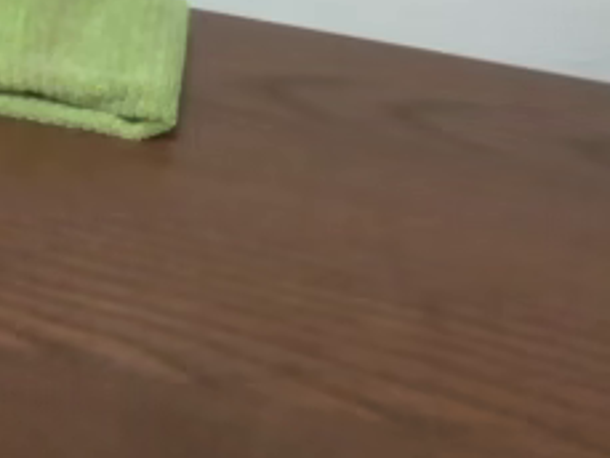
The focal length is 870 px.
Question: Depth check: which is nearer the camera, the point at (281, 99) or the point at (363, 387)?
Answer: The point at (363, 387).

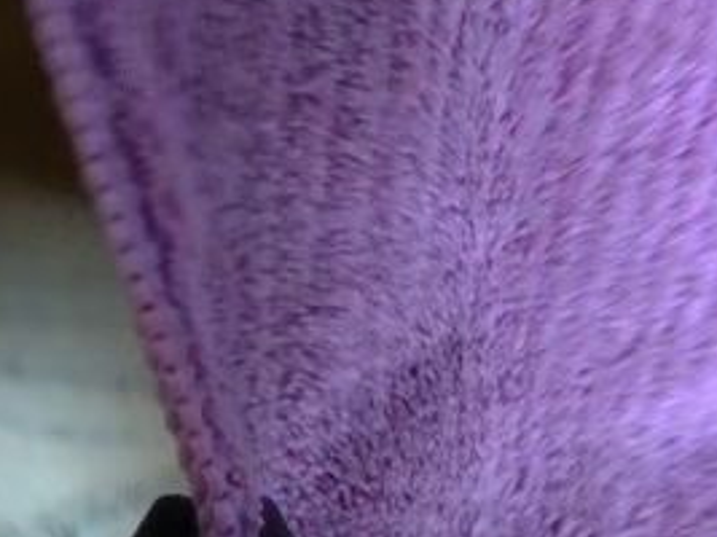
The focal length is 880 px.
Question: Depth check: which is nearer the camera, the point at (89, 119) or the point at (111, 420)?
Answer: The point at (89, 119).

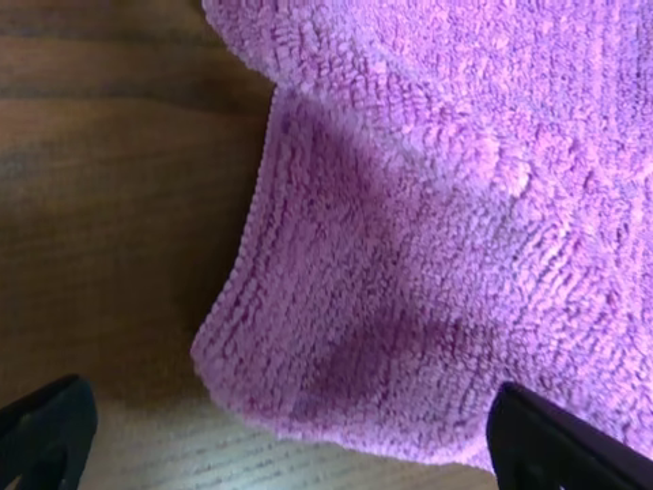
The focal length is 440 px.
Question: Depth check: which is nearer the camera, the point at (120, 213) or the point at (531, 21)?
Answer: The point at (120, 213).

